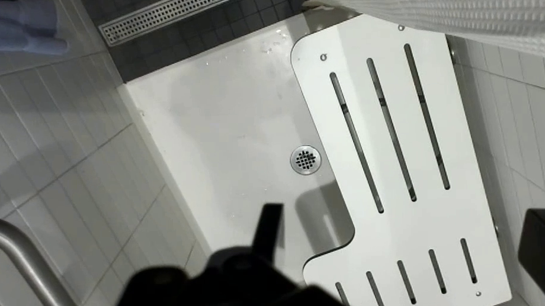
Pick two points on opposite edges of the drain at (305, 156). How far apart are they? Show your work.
Real size ≈ 11.0 cm
Edges: (305, 145), (305, 174)
Size in the image = 174 − 145 = 29 px
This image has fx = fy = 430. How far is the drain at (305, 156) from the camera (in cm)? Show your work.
Depth = focal length × real size ÷ size in the image = 430 × 11.0 ÷ 29 = 163.1 cm
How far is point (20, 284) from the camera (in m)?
0.735
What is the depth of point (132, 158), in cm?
131.9
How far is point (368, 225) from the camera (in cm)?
110.4
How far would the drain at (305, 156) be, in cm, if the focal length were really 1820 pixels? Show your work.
Depth = focal length × real size ÷ size in the image = 1820 × 11.0 ÷ 29 = 690.3 cm
